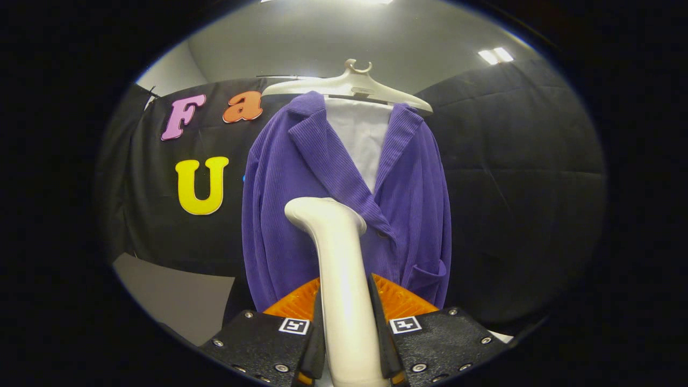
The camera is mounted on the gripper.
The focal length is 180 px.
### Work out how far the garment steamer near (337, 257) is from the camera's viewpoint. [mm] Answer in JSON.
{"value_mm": 123}

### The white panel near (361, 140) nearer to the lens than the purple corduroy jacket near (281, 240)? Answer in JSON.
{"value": false}

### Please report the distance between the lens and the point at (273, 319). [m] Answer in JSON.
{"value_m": 0.062}

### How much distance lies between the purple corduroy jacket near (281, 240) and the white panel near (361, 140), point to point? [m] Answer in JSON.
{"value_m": 0.215}

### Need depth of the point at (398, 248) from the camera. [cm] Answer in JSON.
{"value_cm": 26.8}

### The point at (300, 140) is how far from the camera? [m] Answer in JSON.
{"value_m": 0.220}

